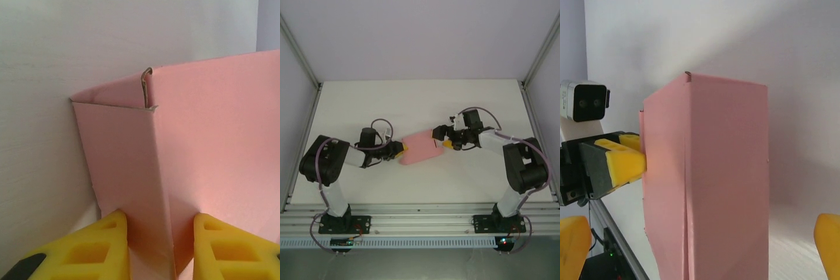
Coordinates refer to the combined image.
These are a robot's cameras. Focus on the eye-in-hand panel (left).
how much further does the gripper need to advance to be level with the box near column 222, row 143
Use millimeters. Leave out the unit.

20

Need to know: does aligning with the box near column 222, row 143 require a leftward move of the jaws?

No

